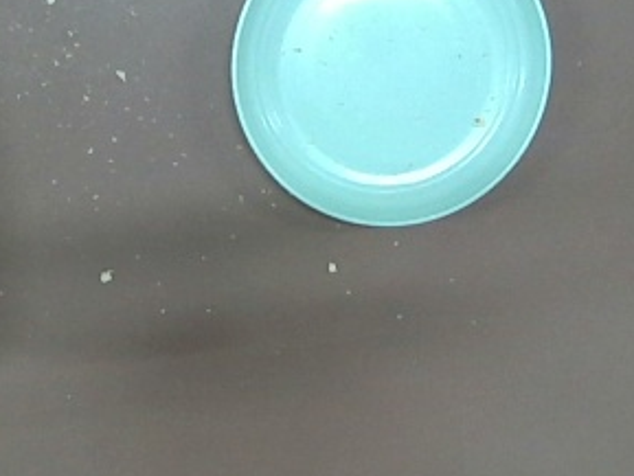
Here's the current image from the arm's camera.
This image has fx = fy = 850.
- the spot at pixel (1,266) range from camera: 56.0 cm
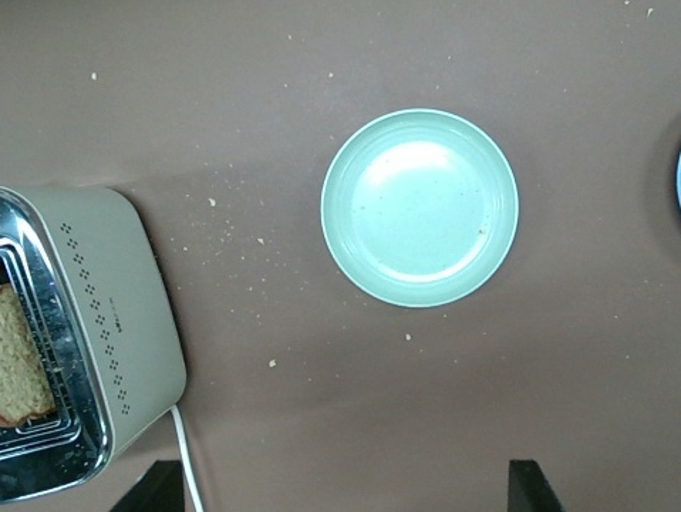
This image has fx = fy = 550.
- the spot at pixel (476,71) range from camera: 54.9 cm
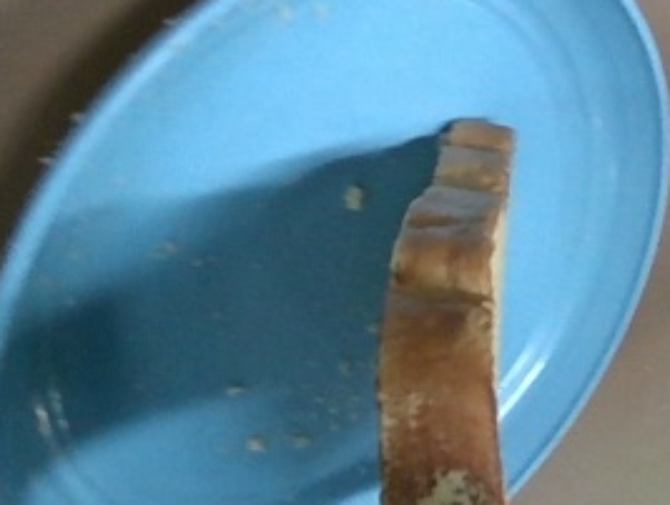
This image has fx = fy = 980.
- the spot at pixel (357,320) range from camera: 27.2 cm
